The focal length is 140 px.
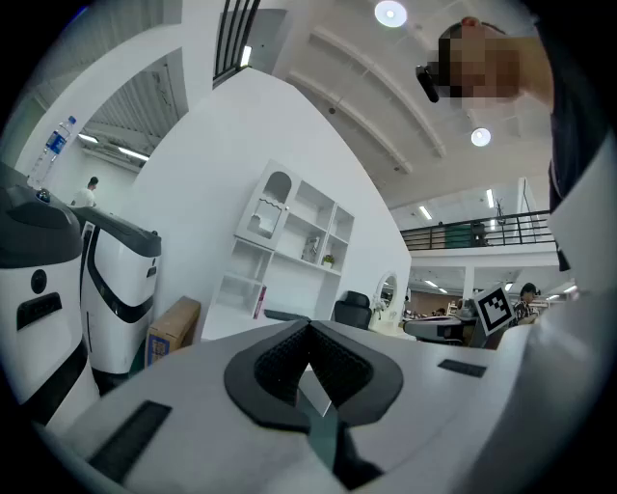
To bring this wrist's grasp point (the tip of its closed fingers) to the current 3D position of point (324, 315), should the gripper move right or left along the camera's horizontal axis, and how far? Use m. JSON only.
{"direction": "right", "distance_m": 0.148}

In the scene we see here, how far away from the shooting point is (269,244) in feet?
3.369

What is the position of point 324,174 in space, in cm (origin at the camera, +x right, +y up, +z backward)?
(19.6, 91.4, -171.6)

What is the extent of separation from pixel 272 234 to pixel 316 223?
63.0 centimetres

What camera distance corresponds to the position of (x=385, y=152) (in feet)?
16.314

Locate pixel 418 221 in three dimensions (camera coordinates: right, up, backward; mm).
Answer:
(4794, 1090, -5399)

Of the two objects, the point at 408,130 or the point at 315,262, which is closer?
the point at 315,262

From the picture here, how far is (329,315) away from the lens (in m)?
1.327

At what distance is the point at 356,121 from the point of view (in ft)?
13.548

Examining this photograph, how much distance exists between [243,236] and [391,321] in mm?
2444

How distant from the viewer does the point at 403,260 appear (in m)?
2.529

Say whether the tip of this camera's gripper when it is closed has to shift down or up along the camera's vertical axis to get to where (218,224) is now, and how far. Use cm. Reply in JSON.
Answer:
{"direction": "up", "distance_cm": 24.7}

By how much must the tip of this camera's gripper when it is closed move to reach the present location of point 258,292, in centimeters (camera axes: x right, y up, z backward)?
(-36.6, -28.0, -87.1)

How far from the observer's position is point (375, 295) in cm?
199.9

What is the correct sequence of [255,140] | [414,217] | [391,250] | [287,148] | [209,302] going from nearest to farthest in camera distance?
[209,302] < [255,140] < [287,148] < [391,250] < [414,217]

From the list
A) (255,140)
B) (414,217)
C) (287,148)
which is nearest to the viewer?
(255,140)

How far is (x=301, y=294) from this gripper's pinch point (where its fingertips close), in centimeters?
142.5

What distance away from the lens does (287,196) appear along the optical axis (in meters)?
1.113

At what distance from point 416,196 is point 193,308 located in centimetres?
719.7

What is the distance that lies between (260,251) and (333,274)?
77.0cm

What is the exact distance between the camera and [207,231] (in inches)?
43.22

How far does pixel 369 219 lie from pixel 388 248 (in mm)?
665

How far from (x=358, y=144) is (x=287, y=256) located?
6047 mm

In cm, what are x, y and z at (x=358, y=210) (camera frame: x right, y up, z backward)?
(69.6, 50.4, -196.0)

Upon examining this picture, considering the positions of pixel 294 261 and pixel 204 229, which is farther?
pixel 294 261

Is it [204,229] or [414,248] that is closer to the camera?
[204,229]

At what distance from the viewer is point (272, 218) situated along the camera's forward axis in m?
1.058
